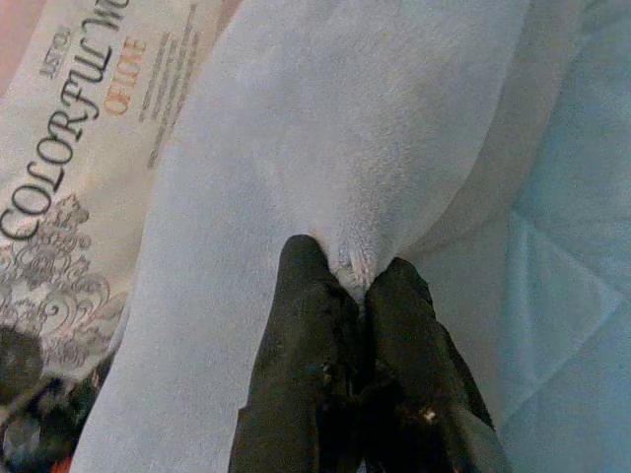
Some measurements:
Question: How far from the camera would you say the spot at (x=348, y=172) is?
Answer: That's 8.8 centimeters.

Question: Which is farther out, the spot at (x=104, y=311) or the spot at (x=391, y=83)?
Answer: Looks like the spot at (x=104, y=311).

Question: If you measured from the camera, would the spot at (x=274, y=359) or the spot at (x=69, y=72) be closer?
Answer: Should be the spot at (x=274, y=359).

